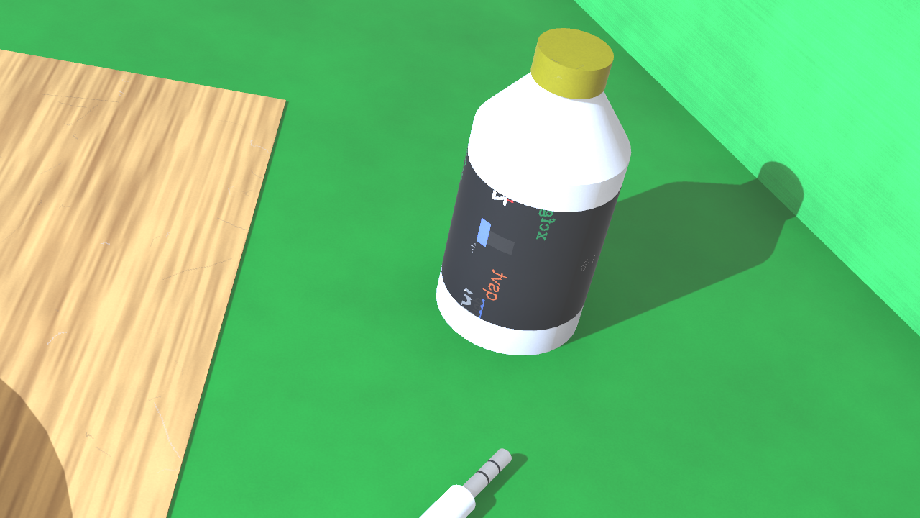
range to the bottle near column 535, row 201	51.4cm
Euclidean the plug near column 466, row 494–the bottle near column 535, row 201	11.6cm
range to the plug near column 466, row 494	48.9cm
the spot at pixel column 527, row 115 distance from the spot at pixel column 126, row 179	20.7cm
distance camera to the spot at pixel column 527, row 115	51.0cm
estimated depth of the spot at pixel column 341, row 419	52.2cm
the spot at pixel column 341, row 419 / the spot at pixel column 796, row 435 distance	19.4cm
